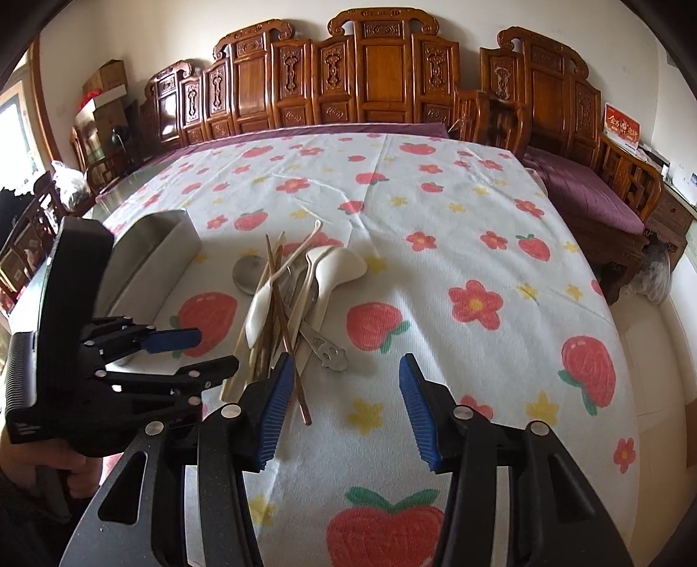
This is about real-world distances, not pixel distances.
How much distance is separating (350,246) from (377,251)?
3.2 cm

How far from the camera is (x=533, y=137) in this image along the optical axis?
882mm

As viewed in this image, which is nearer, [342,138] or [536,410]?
[536,410]

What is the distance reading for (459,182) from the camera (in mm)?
391

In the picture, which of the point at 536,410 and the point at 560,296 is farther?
the point at 560,296

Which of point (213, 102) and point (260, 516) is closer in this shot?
point (260, 516)

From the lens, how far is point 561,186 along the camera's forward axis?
58.1 centimetres

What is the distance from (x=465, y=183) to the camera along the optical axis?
39.0cm

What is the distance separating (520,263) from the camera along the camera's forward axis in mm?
260

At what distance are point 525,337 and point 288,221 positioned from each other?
0.31 metres

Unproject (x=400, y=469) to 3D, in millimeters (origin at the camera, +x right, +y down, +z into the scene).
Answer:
(35, 115, 147)

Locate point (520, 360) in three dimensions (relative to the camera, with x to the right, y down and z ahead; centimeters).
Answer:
(14.6, 5.5, 18.8)

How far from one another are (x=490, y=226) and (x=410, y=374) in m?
0.29

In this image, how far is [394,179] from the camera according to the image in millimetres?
402

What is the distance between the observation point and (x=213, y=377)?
0.527 ft

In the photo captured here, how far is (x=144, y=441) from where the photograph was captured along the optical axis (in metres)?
0.06

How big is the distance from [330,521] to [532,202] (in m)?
0.49

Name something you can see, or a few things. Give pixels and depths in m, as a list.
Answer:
- metal spoon [247,272]: 0.279 m
- metal tray [148,261]: 0.230 m
- white cloth [436,226]: 0.310 m
